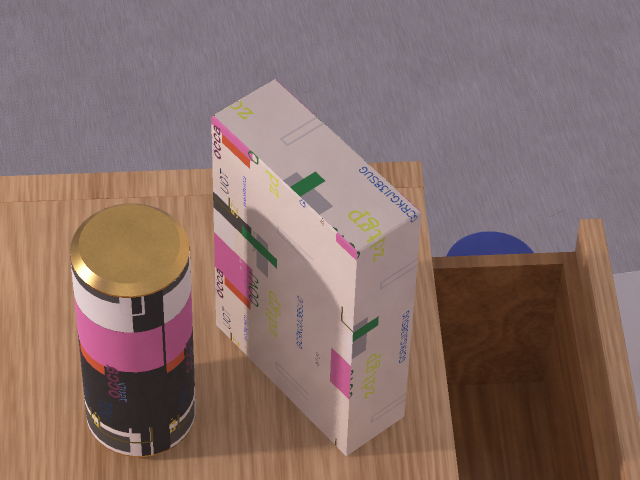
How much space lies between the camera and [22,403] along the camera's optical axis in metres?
1.136

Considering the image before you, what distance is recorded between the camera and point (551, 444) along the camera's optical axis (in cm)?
131.5

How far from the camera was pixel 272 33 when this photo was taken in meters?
2.694

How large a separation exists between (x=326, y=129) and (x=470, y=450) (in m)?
0.328

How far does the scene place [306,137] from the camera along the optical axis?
1.038 meters

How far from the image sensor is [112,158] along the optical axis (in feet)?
8.425

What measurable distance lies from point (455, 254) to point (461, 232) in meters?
1.017

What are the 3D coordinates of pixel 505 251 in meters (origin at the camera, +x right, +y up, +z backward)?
(0.120, -0.007, -1.500)

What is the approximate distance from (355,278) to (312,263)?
0.111ft

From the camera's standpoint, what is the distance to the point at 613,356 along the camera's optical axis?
3.890 ft

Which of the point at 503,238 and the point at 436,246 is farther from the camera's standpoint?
the point at 436,246

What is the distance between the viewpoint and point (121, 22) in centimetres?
270.0

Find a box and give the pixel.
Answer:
(313, 264)

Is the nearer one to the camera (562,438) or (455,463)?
(455,463)

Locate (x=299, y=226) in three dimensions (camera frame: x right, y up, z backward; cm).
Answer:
(-0.9, 0.6, -103.0)

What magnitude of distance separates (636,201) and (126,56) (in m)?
0.605

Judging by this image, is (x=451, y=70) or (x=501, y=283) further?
(x=451, y=70)

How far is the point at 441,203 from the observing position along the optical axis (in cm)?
253.7
